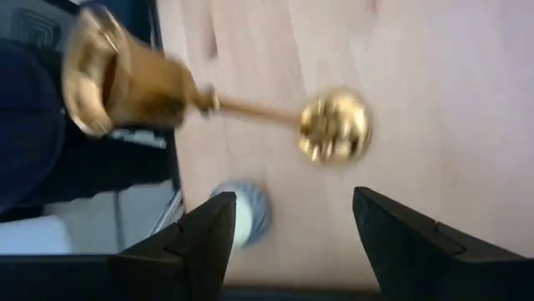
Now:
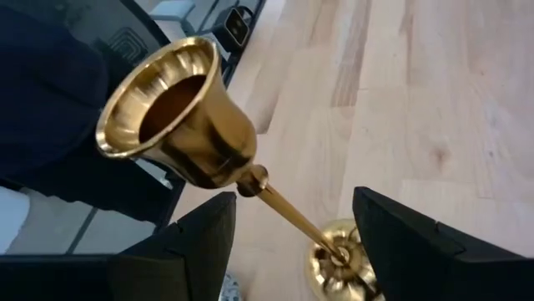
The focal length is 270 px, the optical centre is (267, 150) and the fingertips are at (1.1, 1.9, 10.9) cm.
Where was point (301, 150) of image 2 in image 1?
[255, 57]
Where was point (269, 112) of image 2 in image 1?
[210, 31]
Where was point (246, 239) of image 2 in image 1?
[246, 152]
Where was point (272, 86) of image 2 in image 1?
[200, 5]
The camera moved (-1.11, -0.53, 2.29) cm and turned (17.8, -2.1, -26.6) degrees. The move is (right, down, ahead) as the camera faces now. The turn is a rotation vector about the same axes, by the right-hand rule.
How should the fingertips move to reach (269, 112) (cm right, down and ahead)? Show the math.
Same point in image 1: (210, 31)
Lens distortion: small
With the camera's turn undone = (210, 31) rotated by (-17.8, 2.1, 26.6) degrees = (260, 110)
Disparity in x = 260 - 269 = -9 px, too small to triangulate
Estimated depth ≈ 32.8 cm
Right of the camera = (x - centre x) · depth / focal length = (269 - 267) · 32.8 / 270 = 0.2 cm
Down from the camera = (y - centre y) · depth / focal length = (112 - 150) · 32.8 / 270 = -4.6 cm
From the fingertips = (right, down, depth) - fingertips = (0.2, -4.6, 32.8) - (1.1, 1.9, 10.9) = (-0.9, -6.5, 21.9) cm
Would closing now pinch that exact spot? no
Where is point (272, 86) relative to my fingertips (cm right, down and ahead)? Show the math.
Same point in image 1: (200, 5)
Lens distortion: small
With the camera's turn undone = (200, 5) rotated by (-17.8, 2.1, 26.6) degrees = (263, 88)
Disparity in x = 263 - 272 = -9 px, too small to triangulate
Estimated depth ≈ 34.9 cm
Right of the camera = (x - centre x) · depth / focal length = (272 - 267) · 34.9 / 270 = 0.6 cm
Down from the camera = (y - centre y) · depth / focal length = (86 - 150) · 34.9 / 270 = -8.3 cm
From the fingertips = (right, down, depth) - fingertips = (0.6, -8.3, 34.9) - (1.1, 1.9, 10.9) = (-0.5, -10.2, 24.0) cm
Would closing now pinch that exact spot? no
